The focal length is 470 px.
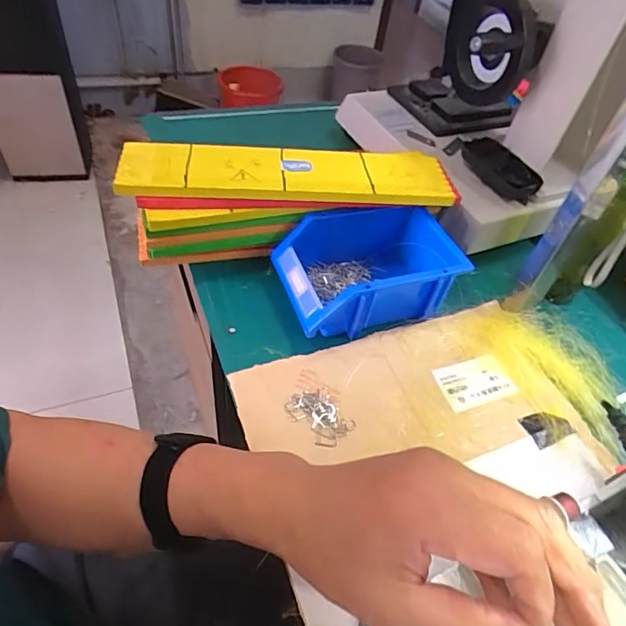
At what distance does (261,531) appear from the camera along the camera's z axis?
0.245 metres

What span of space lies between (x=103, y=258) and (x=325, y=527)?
168.0cm

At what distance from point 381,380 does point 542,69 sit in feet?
1.375

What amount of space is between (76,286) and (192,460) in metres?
1.545

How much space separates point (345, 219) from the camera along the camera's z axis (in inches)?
21.24

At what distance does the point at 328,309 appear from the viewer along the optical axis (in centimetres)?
46.5

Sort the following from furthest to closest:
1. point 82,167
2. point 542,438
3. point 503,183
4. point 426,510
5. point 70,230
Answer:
point 82,167 > point 70,230 > point 503,183 > point 542,438 > point 426,510

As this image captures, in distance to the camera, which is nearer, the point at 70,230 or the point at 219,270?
the point at 219,270

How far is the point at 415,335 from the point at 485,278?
11.9 centimetres

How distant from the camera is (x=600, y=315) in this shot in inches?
22.16

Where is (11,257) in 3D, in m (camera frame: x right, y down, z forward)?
(-1.073, -0.196, 1.672)

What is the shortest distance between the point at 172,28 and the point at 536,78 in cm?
246.7

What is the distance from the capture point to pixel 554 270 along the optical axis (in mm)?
488

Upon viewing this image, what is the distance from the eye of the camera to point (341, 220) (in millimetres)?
538

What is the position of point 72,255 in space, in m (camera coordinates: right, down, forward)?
(-0.860, -0.204, 1.683)

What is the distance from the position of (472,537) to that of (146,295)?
163.0 cm

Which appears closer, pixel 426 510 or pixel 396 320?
pixel 426 510

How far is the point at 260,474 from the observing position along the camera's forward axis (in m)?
0.273

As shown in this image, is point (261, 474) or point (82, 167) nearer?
point (261, 474)

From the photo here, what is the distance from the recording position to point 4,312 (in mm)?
1636

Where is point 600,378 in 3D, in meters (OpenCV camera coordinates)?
(0.305, 0.069, 0.498)

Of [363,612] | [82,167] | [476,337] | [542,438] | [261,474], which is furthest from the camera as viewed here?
[82,167]

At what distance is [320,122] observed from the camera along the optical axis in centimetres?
93.5
